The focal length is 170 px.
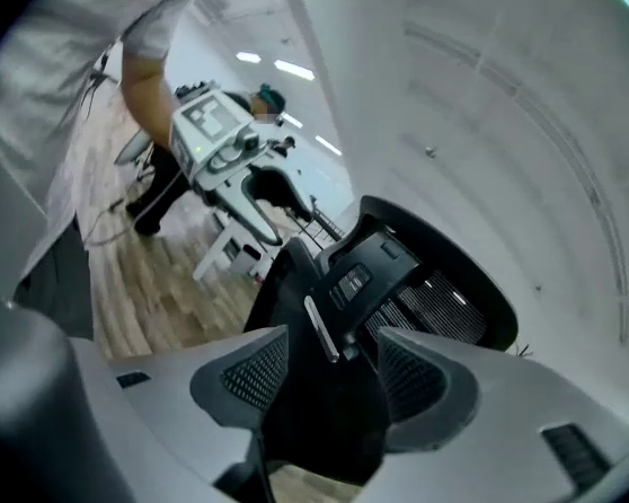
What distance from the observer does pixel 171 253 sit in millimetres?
1566

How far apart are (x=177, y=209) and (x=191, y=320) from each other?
1.706m

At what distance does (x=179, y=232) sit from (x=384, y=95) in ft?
13.361

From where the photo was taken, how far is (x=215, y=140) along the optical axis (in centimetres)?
17.5

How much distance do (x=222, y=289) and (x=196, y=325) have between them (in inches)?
24.00

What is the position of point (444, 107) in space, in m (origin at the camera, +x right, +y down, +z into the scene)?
(2.292, -2.543, 1.936)

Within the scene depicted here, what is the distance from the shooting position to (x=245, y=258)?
2.210 m

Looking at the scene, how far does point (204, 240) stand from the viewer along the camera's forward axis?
2.170m

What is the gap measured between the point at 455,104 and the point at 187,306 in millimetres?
4591

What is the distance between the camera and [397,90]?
2.235 meters

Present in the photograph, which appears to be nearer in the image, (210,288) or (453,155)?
(210,288)

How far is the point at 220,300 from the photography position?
1.715 meters

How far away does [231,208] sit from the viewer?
0.197 meters

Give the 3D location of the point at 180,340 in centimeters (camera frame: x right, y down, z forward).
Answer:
(-104.7, 70.1, 108.2)

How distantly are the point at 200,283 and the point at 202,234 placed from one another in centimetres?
91.9

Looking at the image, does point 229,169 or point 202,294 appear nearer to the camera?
point 229,169

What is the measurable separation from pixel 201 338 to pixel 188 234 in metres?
1.399

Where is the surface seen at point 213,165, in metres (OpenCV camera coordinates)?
(-0.131, -0.108, 0.186)

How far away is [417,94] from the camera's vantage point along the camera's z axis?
2.113 metres

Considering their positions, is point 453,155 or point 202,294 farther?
point 453,155

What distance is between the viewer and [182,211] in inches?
84.15

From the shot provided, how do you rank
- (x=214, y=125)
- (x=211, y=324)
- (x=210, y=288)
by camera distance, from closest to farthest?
(x=214, y=125), (x=211, y=324), (x=210, y=288)

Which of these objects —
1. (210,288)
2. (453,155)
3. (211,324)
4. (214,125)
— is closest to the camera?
(214,125)
